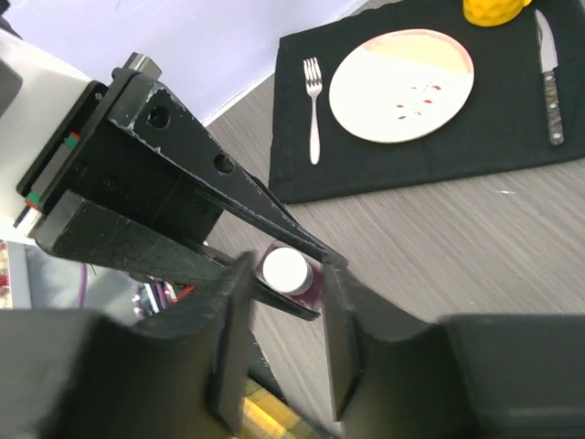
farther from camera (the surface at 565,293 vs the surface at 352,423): surface at 565,293
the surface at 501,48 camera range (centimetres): 50.8
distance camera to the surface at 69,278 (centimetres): 64.7
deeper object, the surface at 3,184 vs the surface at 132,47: surface at 132,47
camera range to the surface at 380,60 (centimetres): 56.7
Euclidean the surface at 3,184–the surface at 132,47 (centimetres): 54.6
